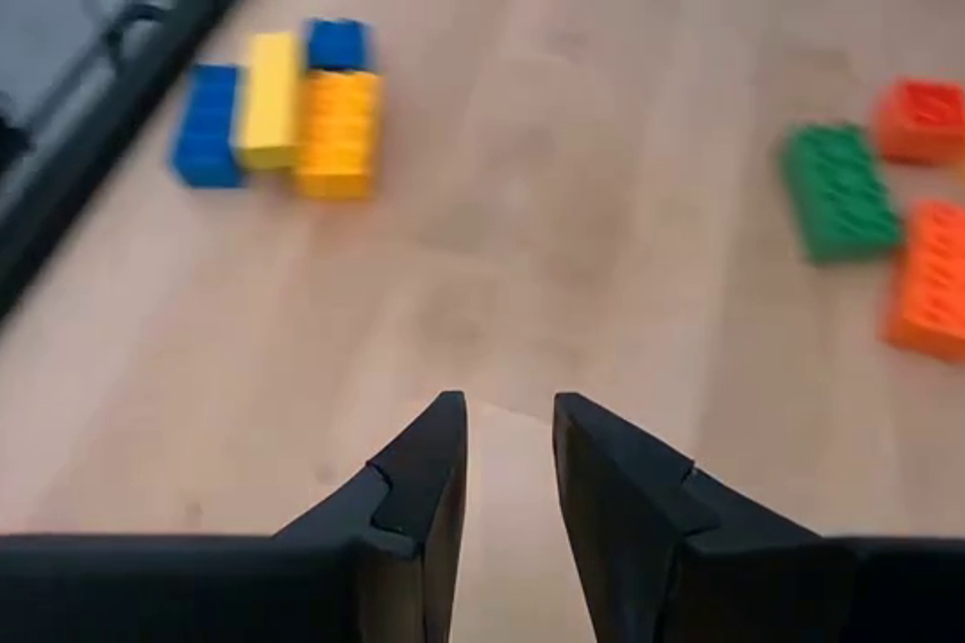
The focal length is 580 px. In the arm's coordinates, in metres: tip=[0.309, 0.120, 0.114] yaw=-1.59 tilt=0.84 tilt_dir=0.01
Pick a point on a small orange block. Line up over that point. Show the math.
Small orange block: pixel (942, 324)
Going straight down, the gripper lands at: (493, 531)
Gap right in the picture ≈ 0.177 m
Gap up in the picture ≈ 0.072 m
Picture right, in the arm's axes = (cos(yaw), sin(yaw)) = (cos(-1.59), sin(-1.59)) = (-0.019, -1.000)
Picture up, in the arm's axes = (-sin(yaw), cos(yaw)) = (1.000, -0.019)
Move = gap right × picture right + gap up × picture up = 0.177 × (-0.019, -1.000) + 0.072 × (1.000, -0.019) = (0.069, -0.178) m
New position = tip + move = (0.309, 0.120) + (0.069, -0.178) = (0.378, -0.058) m
Distance to move = √(0.069² + (-0.178)²) = 0.191 m
Lined up before moving (within 0.02 m)? 0.191 ≥ 0.02, so no
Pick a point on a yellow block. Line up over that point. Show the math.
Yellow block: pixel (267, 104)
Going straight down, the gripper lands at: (493, 531)
Gap right in the picture ≈ -0.098 m
Gap up in the picture ≈ 0.177 m
Picture right, in the arm's axes = (cos(yaw), sin(yaw)) = (cos(-1.59), sin(-1.59)) = (-0.019, -1.000)
Picture up, in the arm's axes = (-sin(yaw), cos(yaw)) = (1.000, -0.019)
Move = gap right × picture right + gap up × picture up = -0.098 × (-0.019, -1.000) + 0.177 × (1.000, -0.019) = (0.179, 0.095) m
New position = tip + move = (0.309, 0.120) + (0.179, 0.095) = (0.488, 0.215) m
Distance to move = √(0.179² + 0.095²) = 0.203 m
Lined up before moving (within 0.02 m)? 0.203 ≥ 0.02, so no
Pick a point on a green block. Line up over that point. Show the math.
Green block: pixel (839, 193)
Going straight down, the gripper lands at: (493, 531)
Gap right in the picture ≈ 0.151 m
Gap up in the picture ≈ 0.134 m
Picture right, in the arm's axes = (cos(yaw), sin(yaw)) = (cos(-1.59), sin(-1.59)) = (-0.019, -1.000)
Picture up, in the arm's axes = (-sin(yaw), cos(yaw)) = (1.000, -0.019)
Move = gap right × picture right + gap up × picture up = 0.151 × (-0.019, -1.000) + 0.134 × (1.000, -0.019) = (0.131, -0.154) m
New position = tip + move = (0.309, 0.120) + (0.131, -0.154) = (0.440, -0.034) m
Distance to move = √(0.131² + (-0.154)²) = 0.202 m
Lined up before moving (within 0.02 m)? 0.202 ≥ 0.02, so no
